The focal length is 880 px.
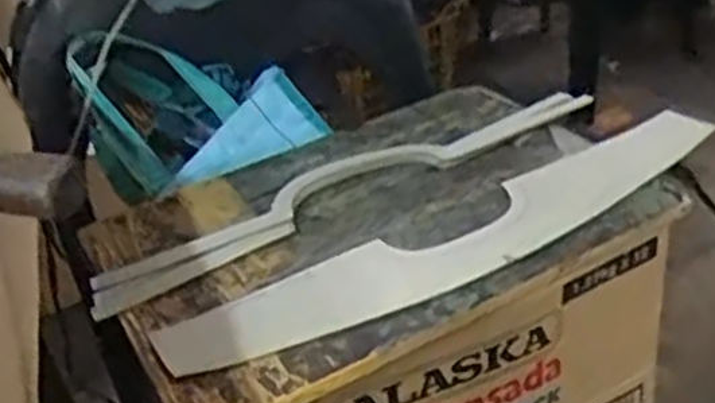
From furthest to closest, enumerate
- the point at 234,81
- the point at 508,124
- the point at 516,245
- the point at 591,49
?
1. the point at 591,49
2. the point at 234,81
3. the point at 508,124
4. the point at 516,245

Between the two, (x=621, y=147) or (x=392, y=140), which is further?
(x=392, y=140)

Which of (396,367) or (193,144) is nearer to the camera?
(396,367)

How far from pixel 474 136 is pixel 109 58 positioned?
1.028 feet

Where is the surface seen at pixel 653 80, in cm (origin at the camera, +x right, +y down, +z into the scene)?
(67.0, -27.4, 196.7)

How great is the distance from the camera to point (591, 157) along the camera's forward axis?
677mm

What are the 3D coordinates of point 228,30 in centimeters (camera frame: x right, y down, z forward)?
(-12.0, -15.9, 82.2)

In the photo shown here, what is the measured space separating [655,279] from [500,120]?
0.188 m

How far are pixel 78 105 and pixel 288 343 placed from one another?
0.306 meters

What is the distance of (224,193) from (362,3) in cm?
31.5

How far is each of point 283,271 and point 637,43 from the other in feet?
5.116

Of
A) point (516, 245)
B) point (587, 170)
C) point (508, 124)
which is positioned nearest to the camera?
point (516, 245)

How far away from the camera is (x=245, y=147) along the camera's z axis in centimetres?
79.3

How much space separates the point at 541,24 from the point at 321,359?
1.892 meters

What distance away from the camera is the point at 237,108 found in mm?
791

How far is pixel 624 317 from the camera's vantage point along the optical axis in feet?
2.109

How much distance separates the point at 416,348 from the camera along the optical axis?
545 mm

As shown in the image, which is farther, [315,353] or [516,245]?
[516,245]

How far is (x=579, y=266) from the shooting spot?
58.7cm

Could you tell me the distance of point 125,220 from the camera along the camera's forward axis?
0.697 meters

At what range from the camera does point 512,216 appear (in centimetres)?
62.4

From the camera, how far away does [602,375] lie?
66.7cm

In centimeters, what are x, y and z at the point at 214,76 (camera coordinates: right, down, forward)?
(-12.8, -11.3, 79.8)
